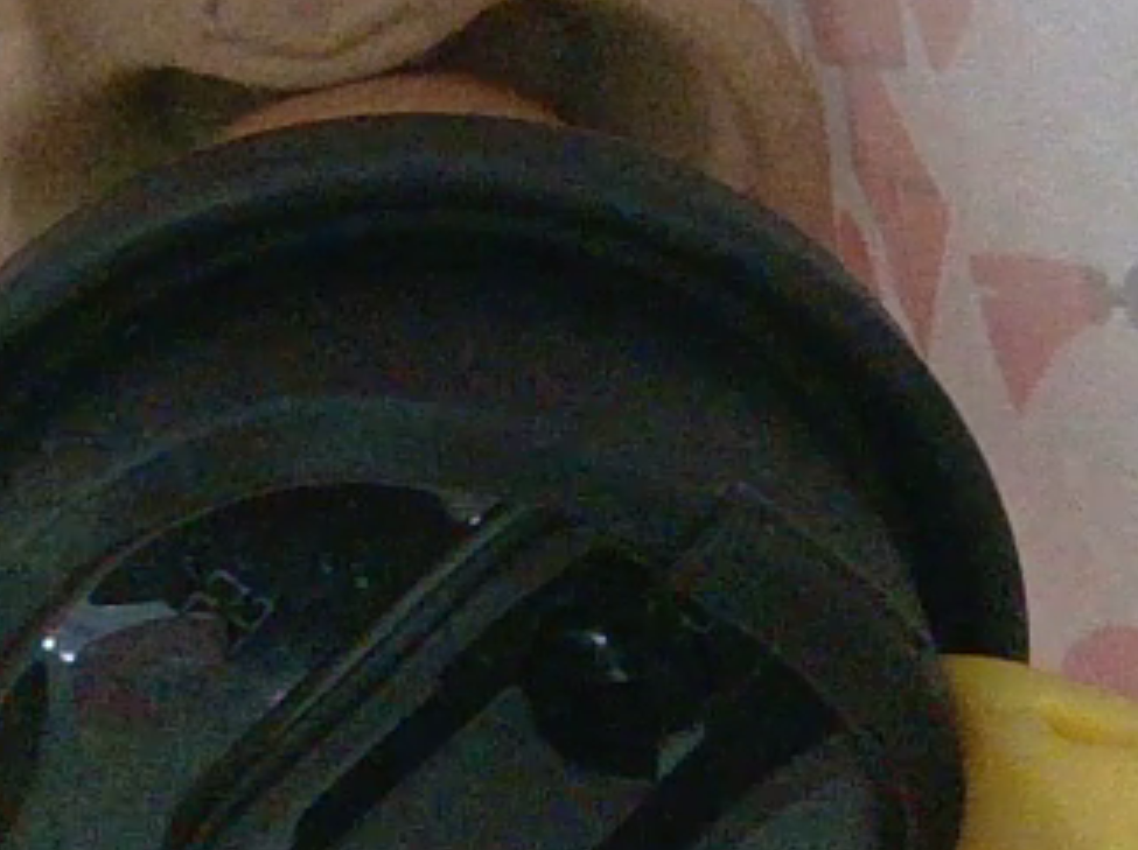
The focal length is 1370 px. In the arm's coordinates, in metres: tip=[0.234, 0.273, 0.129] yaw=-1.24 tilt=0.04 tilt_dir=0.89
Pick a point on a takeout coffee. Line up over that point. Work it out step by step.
Takeout coffee: at (414, 613)
Spot straight below the gripper: (415, 746)
Offset right in the picture ≈ 0.000 m
Offset up in the picture ≈ 0.020 m
Picture right, in the arm's axes = (cos(yaw), sin(yaw)) = (cos(-1.24), sin(-1.24)) = (0.325, -0.946)
Picture up, in the arm's axes = (-sin(yaw), cos(yaw)) = (0.946, 0.325)
Move = offset right × picture right + offset up × picture up = 0.000 × (0.325, -0.946) + 0.020 × (0.946, 0.325) = (0.019, 0.007) m
Goal = tip + move = (0.234, 0.273) + (0.019, 0.007) = (0.253, 0.280) m
Distance to move = √(0.019² + 0.007²) = 0.02025 m
Lined up to begin with (within 0.02 m)? 0.02025 ≥ 0.02, so no
